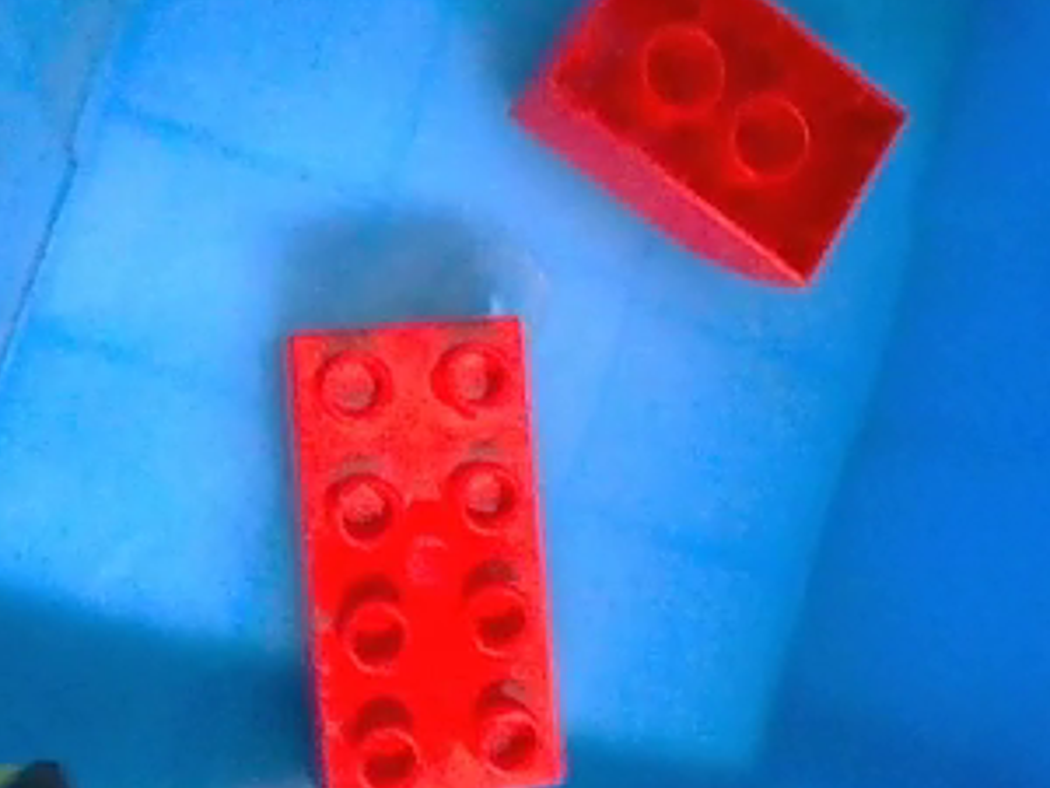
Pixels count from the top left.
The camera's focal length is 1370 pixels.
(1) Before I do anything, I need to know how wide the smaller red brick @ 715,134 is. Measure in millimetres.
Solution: 49
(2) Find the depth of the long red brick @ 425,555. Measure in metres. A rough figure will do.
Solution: 0.18
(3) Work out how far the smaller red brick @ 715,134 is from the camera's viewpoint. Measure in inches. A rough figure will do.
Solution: 8
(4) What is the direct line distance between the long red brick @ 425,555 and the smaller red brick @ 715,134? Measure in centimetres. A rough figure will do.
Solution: 7
